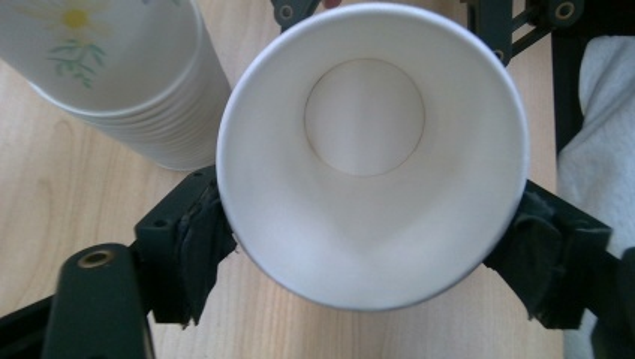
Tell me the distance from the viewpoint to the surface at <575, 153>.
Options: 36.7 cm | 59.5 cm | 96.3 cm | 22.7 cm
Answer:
22.7 cm
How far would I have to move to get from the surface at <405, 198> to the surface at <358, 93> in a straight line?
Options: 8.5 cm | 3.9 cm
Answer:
3.9 cm
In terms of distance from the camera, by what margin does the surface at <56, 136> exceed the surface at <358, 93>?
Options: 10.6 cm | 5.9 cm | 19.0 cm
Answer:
10.6 cm
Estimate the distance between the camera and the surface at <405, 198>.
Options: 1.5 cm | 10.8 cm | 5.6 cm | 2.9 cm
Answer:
10.8 cm
